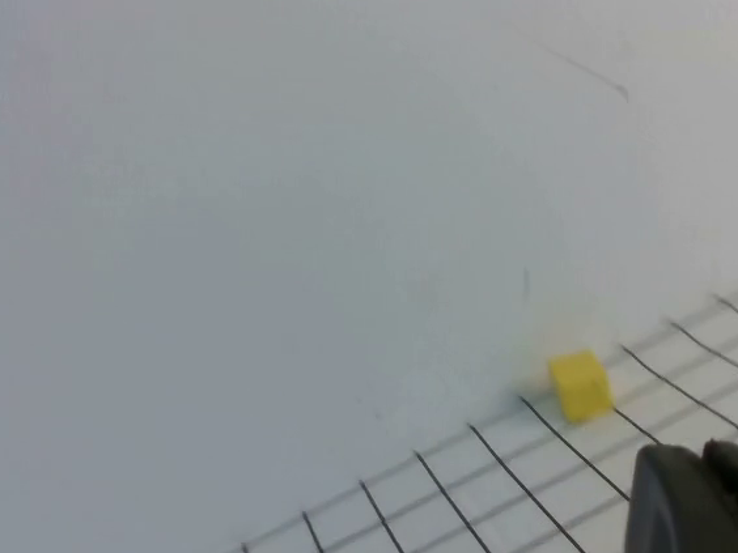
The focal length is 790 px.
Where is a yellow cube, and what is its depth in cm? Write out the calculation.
Pixel: (579, 375)
Edge pixels: (572, 354), (592, 416)
Apparent size = √((592 - 572)² + (416 - 354)²) = 65 px
Actual size ≈ 5.1 cm
Distance from the camera = focal length × actual size / apparent size = 790 × 5.1 / 65 = 62.0 cm
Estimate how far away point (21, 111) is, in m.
0.43
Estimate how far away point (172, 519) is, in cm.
58.2
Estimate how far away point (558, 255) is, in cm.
62.2
